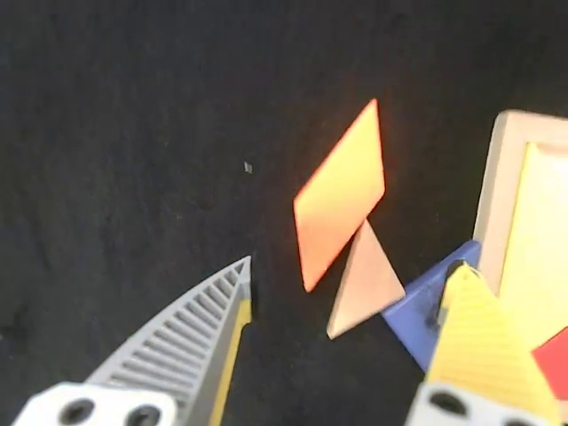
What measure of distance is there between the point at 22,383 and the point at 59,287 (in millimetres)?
43

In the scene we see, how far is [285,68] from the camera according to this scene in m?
0.152

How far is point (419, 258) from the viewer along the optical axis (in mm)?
161

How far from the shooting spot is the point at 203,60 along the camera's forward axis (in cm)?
15.1

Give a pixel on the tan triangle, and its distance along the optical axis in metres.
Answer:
[364, 284], 0.154 metres

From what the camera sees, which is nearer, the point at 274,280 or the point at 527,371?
the point at 527,371

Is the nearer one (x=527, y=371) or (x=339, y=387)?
(x=527, y=371)

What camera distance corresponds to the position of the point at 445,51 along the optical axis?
0.154m

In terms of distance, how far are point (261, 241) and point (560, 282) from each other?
118mm

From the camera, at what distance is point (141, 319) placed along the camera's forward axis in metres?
0.159

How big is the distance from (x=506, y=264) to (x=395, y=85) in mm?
81

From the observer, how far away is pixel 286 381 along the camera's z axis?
163 millimetres

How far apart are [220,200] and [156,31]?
0.066m

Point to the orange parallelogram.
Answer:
(343, 191)

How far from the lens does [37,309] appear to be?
0.158 metres

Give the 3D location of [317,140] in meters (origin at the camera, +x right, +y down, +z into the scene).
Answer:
(0.016, -0.026, 0.155)

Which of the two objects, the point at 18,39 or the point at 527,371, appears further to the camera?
the point at 18,39

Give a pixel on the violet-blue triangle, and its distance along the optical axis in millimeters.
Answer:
(422, 302), 153 millimeters

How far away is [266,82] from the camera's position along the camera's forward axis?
0.153 meters

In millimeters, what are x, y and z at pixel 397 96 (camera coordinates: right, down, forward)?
(47, -43, 155)
